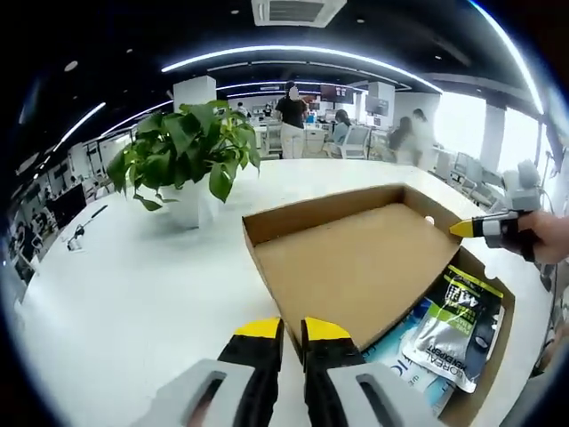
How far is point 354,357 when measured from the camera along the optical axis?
0.211 feet

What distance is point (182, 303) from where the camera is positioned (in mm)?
245

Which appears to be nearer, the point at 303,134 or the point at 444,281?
the point at 444,281

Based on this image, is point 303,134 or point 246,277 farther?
point 303,134

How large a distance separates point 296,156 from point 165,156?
254.1cm

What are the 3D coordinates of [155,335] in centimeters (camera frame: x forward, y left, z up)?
(19.0, 20.6, -15.6)

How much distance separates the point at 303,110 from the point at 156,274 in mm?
2613

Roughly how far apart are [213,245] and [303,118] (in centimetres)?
254.0

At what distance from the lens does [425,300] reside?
0.185 m

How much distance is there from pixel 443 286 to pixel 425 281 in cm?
5.7

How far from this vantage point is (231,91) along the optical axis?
447.5cm

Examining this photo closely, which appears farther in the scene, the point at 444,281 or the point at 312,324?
the point at 444,281

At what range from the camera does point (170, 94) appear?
3392 mm

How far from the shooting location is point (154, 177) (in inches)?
10.27

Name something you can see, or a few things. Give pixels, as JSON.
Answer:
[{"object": "grey-and-green pouch", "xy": [452, 325]}]

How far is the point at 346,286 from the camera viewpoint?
0.173 meters

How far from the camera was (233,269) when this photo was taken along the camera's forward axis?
0.313 m

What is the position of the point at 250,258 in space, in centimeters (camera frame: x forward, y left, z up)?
(33.6, 7.8, -5.0)
